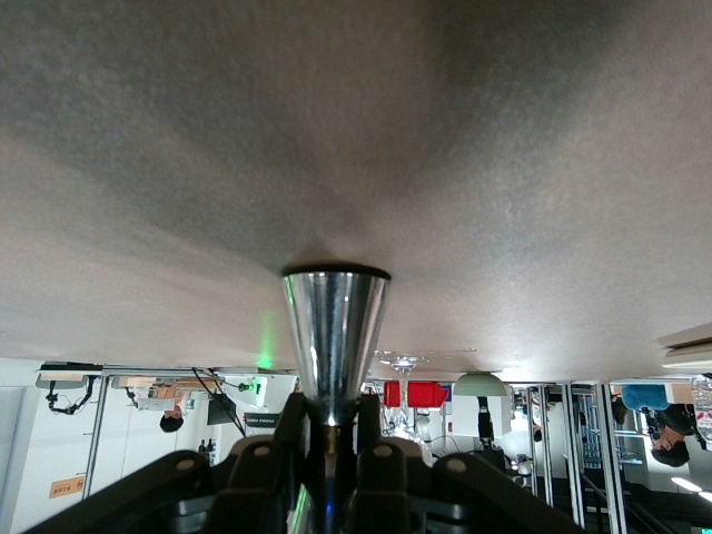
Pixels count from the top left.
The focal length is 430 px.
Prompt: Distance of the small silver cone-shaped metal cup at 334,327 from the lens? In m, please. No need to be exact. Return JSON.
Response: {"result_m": 0.14}

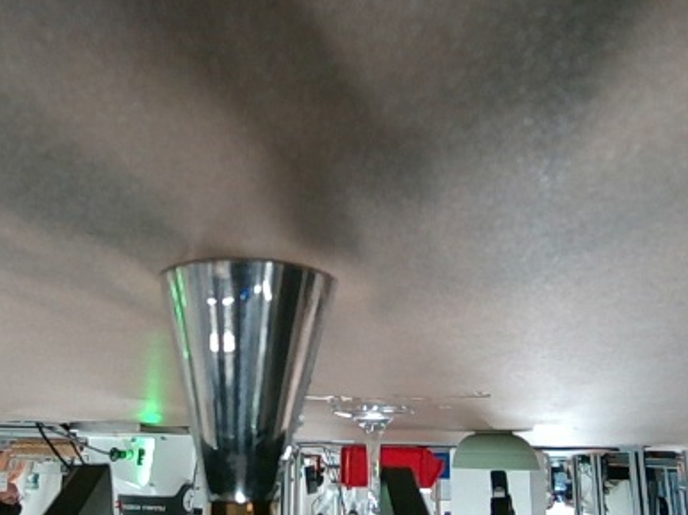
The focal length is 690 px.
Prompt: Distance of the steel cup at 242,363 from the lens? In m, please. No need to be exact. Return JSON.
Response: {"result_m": 0.15}

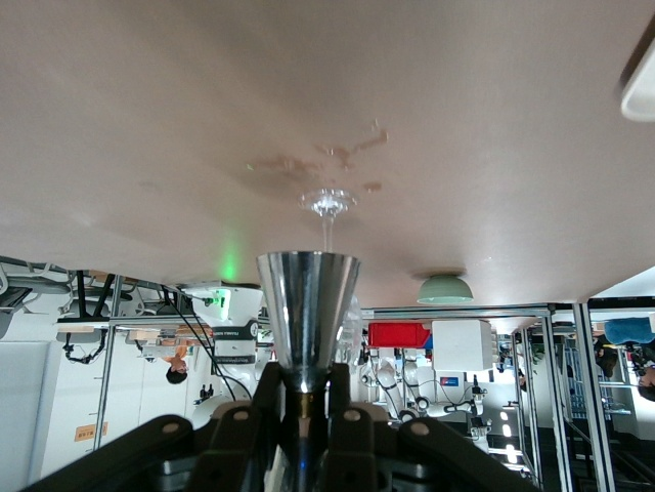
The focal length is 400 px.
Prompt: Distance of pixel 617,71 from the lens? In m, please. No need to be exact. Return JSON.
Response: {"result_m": 0.25}

